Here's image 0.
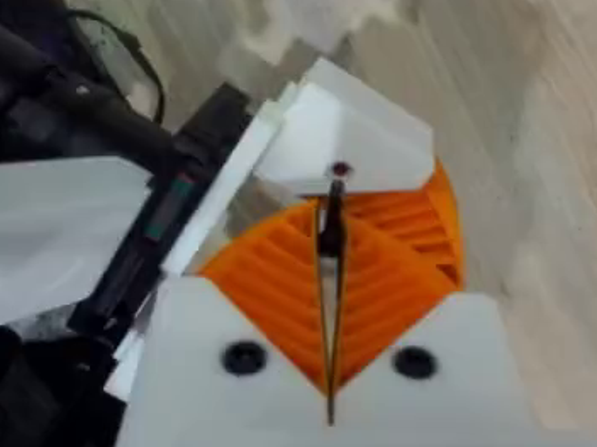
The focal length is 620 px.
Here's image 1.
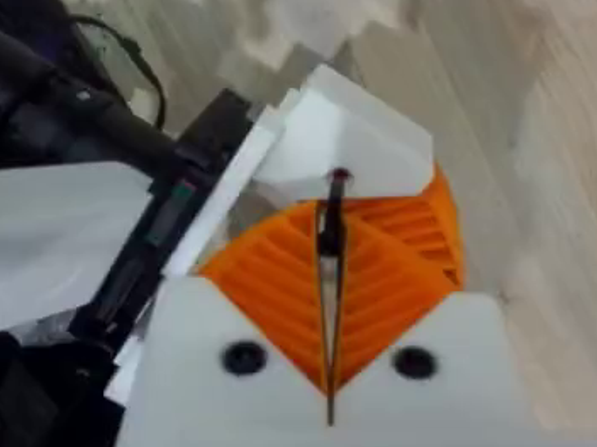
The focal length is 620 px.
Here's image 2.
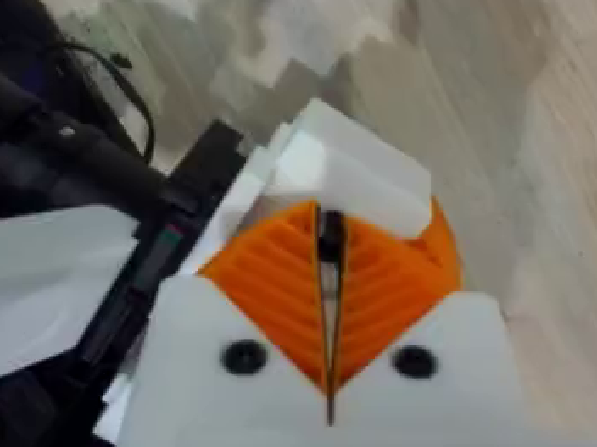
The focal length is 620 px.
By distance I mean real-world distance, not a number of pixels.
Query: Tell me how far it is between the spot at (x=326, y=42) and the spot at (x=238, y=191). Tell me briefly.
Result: Just about 20.0 cm.
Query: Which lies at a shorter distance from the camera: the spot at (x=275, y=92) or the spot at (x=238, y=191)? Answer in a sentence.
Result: The spot at (x=238, y=191) sits closer.
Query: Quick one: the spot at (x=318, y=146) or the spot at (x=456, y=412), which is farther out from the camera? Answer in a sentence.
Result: The spot at (x=318, y=146) is the more distant one.
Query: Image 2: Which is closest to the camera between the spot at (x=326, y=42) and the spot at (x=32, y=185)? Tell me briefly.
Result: The spot at (x=32, y=185), it seems.
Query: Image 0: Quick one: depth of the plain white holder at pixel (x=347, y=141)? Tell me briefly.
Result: About 20.1 cm.
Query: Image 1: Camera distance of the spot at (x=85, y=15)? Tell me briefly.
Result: Depth: 39.1 cm.
